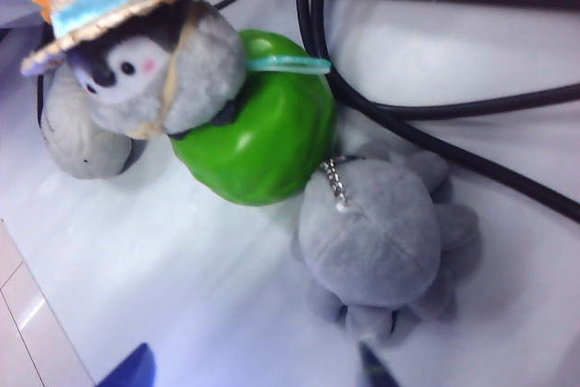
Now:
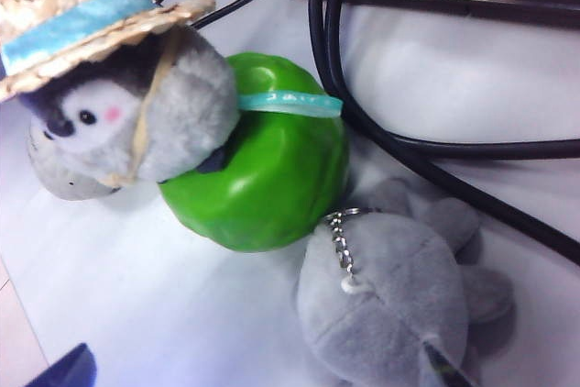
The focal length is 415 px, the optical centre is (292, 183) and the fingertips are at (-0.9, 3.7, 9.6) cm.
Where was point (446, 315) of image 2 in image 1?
[422, 229]
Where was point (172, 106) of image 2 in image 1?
[197, 57]
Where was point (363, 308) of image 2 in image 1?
[354, 227]
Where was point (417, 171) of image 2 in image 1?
[395, 131]
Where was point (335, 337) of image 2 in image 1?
[332, 251]
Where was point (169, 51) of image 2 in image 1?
[192, 16]
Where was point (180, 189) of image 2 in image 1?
[195, 145]
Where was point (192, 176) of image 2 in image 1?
[208, 129]
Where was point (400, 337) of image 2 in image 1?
[386, 246]
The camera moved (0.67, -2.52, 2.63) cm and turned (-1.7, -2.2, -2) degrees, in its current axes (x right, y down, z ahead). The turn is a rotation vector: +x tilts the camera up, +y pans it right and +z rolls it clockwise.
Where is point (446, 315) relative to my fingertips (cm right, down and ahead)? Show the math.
In image 1: (422, 229)
Lens distortion: small
Corrected for the turn = (422, 229) rotated by (1.7, 2.2, 2) degrees = (438, 222)
Shift in y = 222 - 315 = -93 px
Pixels from centre = 222 - 183 = 39 px
Depth = (focal length * move down - pixels from centre * move ahead) / shift = (415 * (-2.52) - 39 * 2.63) / (-93) = (-1045.8 - 102.57) / (-93) = -1148.37 / (-93) = 12.3 cm
Right of the camera = (x - centre x) * depth / focal length = (446 - 292) * 12.3 / 415 = 4.6 cm
Down from the camera = (y - centre y) * depth / focal length = (315 - 183) * 12.3 / 415 = 3.9 cm
Offset = (right, down, depth) - fingertips = (4.6, 3.9, 12.3) - (-0.9, 3.7, 9.6) = (5.5, 0.2, 2.7) cm
Between the fingers? no
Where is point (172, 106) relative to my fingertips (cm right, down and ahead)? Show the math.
In image 1: (197, 57)
Lens distortion: small
Corrected for the turn = (197, 57) rotated by (1.7, 2.2, 2) degrees = (217, 41)
Shift in y = 41 - 106 = -65 px
Pixels from centre = 41 - 183 = -142 px
Depth = (focal length * move down - pixels from centre * move ahead) / shift = (415 * (-2.52) - (-142) * 2.63) / (-65) = (-1045.8 - (-373.46)) / (-65) = -672.34 / (-65) = 10.3 cm
Right of the camera = (x - centre x) * depth / focal length = (172 - 292) * 10.3 / 415 = -3.0 cm
Down from the camera = (y - centre y) * depth / focal length = (106 - 183) * 10.3 / 415 = -1.9 cm
Offset = (right, down, depth) - fingertips = (-3.0, -1.9, 10.3) - (-0.9, 3.7, 9.6) = (-2.1, -5.6, 0.7) cm
Between the fingers? no
